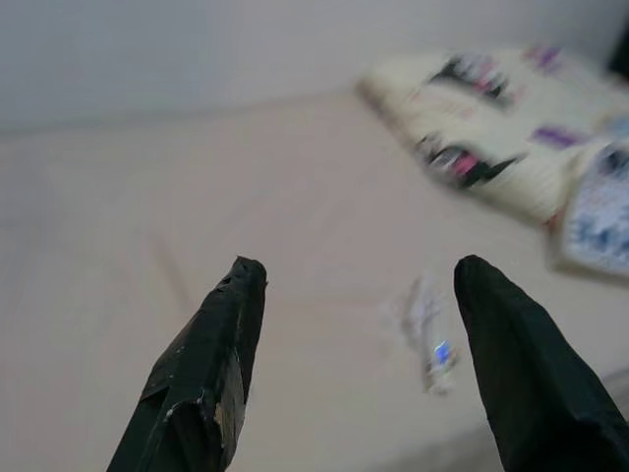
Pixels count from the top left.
What's the distance to the wrapper @ [430, 335] from the camera position?
[A] 27.8 centimetres [B] 51.8 centimetres
-> [B]
For this image, determine the depth of the surface at [601, 172].
[A] 120.7 centimetres [B] 62.0 centimetres
-> [B]
Depth-wise, which is further back, the surface at [256, 310] or the surface at [36, 145]?
[A] the surface at [256, 310] [B] the surface at [36, 145]
-> [B]
Say which is more distant from the camera: the surface at [504, 70] or the surface at [347, 153].
[A] the surface at [347, 153] [B] the surface at [504, 70]
-> [B]
